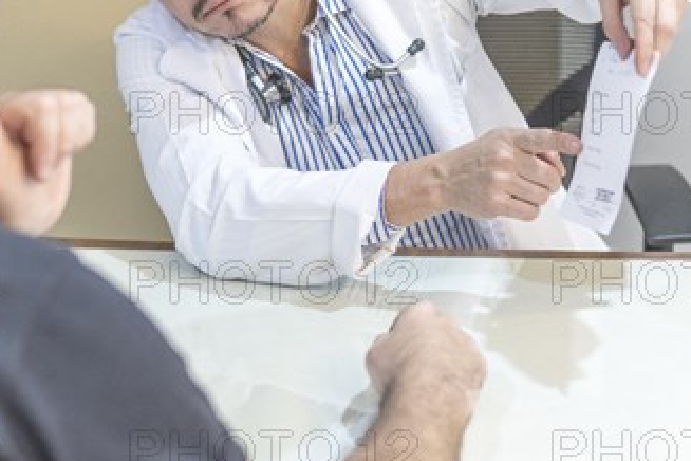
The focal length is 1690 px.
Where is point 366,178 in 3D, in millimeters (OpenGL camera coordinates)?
(25, 60, -1967)

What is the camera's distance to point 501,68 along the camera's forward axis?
2.47 m

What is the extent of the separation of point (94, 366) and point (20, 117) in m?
0.59

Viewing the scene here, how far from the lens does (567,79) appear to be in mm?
2472

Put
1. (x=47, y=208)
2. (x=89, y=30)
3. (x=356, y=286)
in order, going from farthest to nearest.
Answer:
(x=89, y=30) > (x=356, y=286) > (x=47, y=208)

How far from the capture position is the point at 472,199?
1914 millimetres

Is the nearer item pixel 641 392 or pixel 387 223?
pixel 641 392

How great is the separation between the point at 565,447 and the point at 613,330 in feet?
0.89

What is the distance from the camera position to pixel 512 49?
8.11 ft

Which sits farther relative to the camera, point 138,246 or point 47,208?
point 138,246

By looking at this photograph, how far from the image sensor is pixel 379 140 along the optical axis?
2273mm

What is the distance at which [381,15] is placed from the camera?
2255mm

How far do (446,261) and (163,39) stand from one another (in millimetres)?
527

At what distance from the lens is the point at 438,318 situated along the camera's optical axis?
5.32 ft

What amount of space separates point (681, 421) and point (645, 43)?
47cm

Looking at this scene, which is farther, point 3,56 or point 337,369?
point 3,56

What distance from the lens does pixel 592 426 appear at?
4.97ft

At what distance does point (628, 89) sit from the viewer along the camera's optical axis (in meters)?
1.74

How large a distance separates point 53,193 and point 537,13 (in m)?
1.09

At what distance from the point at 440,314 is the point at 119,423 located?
0.66m

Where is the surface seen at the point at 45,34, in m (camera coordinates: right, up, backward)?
(-0.55, 0.36, -3.07)

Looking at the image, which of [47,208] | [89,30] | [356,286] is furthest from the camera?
[89,30]

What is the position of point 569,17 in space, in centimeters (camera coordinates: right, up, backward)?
(32, 30, -240)
